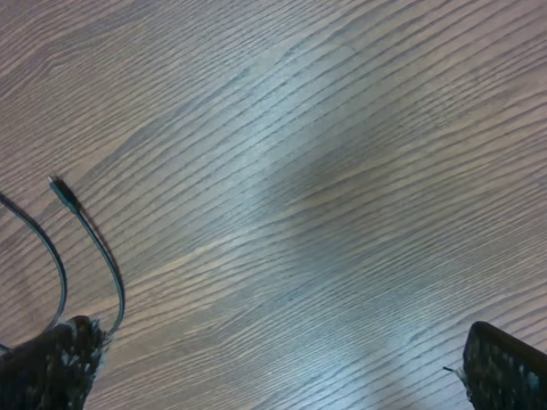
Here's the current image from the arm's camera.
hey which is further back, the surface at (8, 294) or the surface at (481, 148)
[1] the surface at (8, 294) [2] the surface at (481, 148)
1
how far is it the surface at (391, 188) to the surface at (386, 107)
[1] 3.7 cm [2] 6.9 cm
2
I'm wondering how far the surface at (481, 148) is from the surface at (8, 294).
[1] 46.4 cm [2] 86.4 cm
1
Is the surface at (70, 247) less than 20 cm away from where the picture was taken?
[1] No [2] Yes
1
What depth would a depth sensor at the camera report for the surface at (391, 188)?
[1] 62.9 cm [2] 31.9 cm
2
